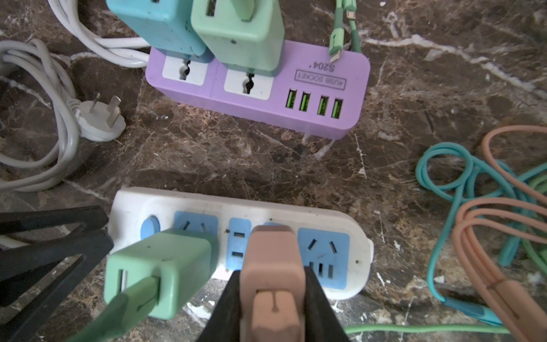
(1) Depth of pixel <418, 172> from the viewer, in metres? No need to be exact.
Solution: 0.14
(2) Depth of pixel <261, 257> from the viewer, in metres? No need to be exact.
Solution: 0.08
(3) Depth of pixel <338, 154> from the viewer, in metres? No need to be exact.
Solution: 0.15
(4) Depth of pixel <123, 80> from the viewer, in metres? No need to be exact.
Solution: 0.18
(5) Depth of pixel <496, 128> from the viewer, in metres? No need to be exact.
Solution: 0.14
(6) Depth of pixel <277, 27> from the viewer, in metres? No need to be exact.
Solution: 0.10
